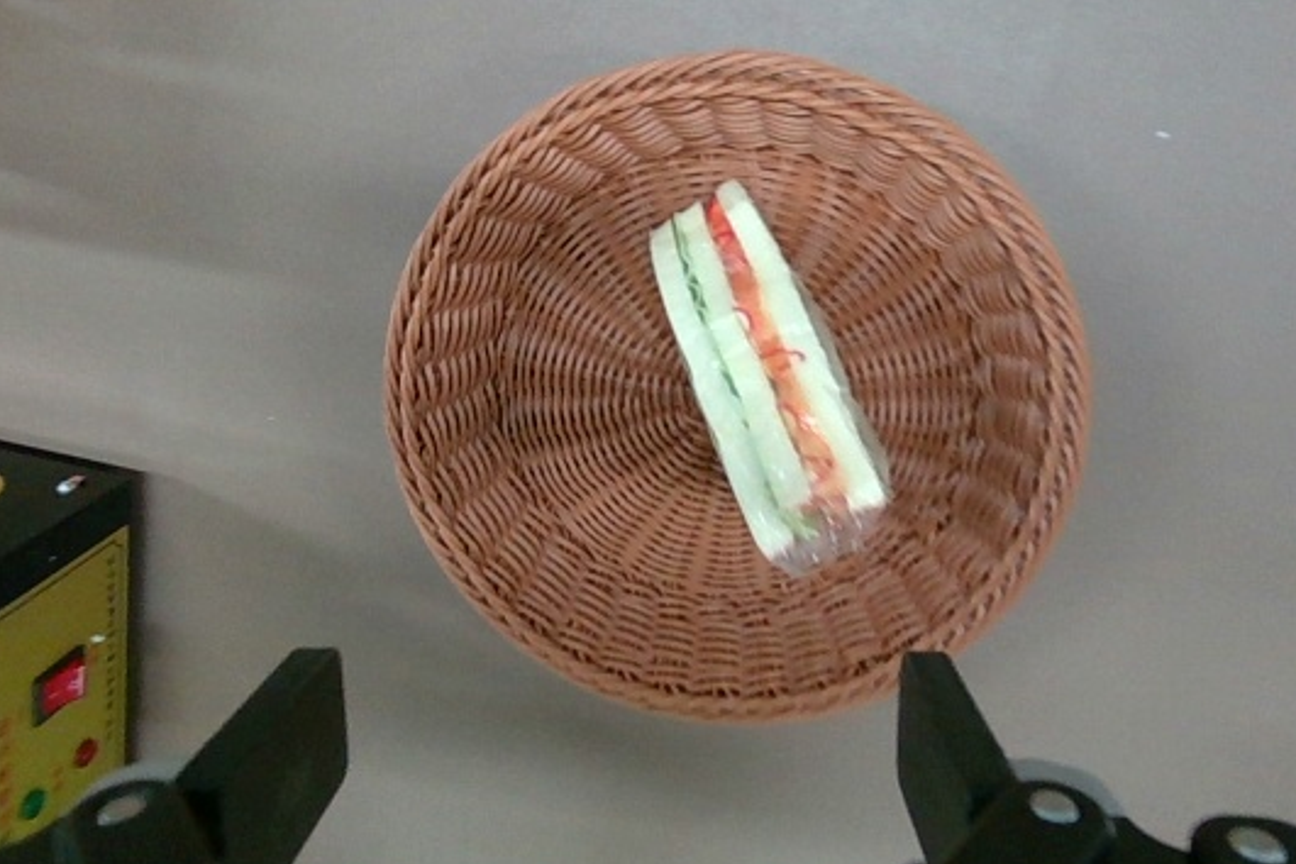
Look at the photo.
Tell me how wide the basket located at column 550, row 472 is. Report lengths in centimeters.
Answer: I'd put it at 29.0 centimeters.
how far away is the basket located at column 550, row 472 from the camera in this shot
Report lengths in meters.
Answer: Looks like 0.455 meters.
